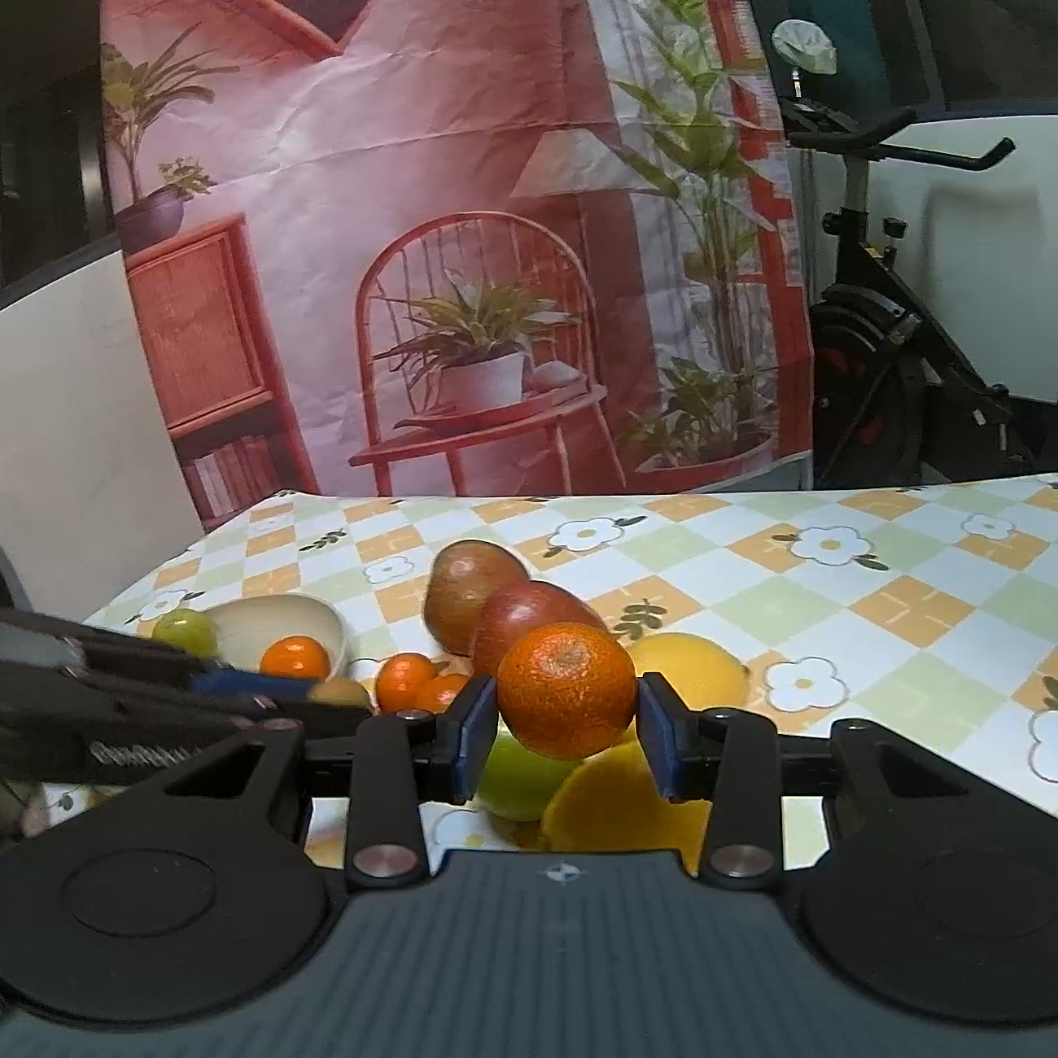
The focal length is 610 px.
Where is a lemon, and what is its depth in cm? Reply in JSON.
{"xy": [704, 674], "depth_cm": 21.9}
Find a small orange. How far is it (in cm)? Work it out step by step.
Location: (568, 688)
Endpoints: (566, 622), (566, 759)
Size in pixels = 759 - 622 = 137 px
Physical size ~ 3.2 cm
Depth = focal length * physical size / size in pixels = 610 * 3.2 / 137 = 14.2 cm
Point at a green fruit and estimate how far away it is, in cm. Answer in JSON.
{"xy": [189, 630], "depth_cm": 33.8}
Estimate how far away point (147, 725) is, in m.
0.117
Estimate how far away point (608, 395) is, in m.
1.077
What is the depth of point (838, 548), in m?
0.371
